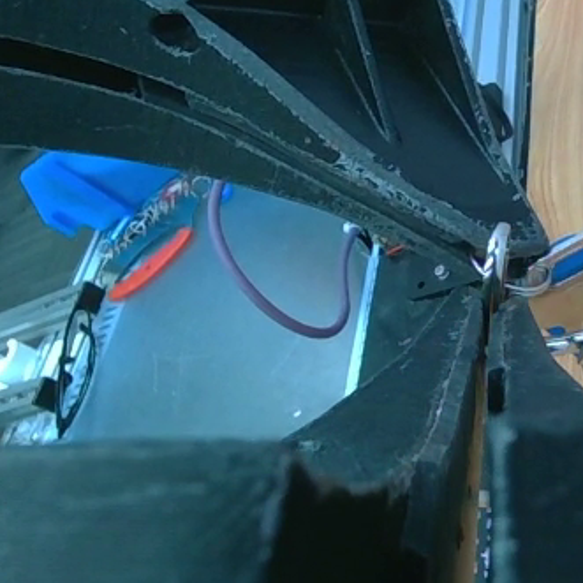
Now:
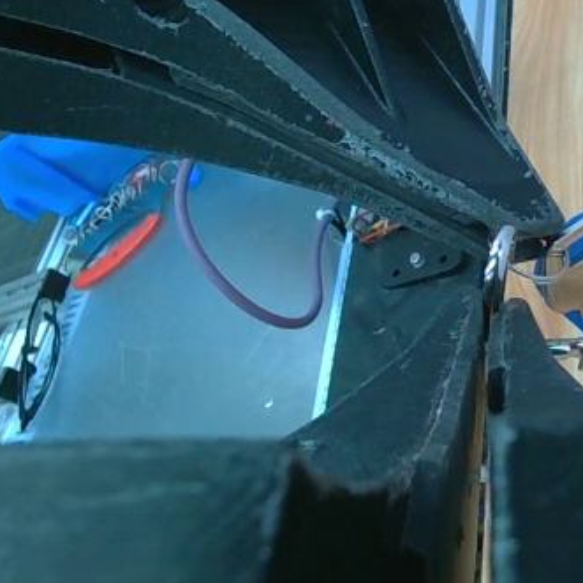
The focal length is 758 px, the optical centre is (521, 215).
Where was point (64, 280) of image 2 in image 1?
[99, 293]
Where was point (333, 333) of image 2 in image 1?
[360, 344]
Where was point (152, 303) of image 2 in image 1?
[184, 315]
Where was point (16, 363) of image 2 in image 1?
[54, 373]
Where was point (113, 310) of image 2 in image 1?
[147, 322]
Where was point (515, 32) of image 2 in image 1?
[537, 48]
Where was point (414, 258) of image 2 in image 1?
[439, 270]
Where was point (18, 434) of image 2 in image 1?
[55, 442]
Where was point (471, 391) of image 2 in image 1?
on the gripper
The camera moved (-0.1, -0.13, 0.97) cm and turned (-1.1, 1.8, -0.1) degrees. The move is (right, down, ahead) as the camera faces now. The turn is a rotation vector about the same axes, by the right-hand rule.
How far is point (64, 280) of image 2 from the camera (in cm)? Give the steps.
In image 1: (99, 293)
Lens distortion: small
With the camera's turn undone = (99, 293) rotated by (1.1, -1.8, 0.1) degrees = (68, 279)
Disparity in x = 68 - 64 = 4 px, too small to triangulate
Estimated depth ~ 78.3 cm
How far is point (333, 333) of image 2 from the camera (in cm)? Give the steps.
In image 1: (360, 344)
Lens distortion: small
With the camera's turn undone = (360, 344) rotated by (1.1, -1.8, 0.1) degrees = (335, 330)
Disparity in y = 330 - 333 = -3 px, too small to triangulate
Estimated depth ~ 54.9 cm
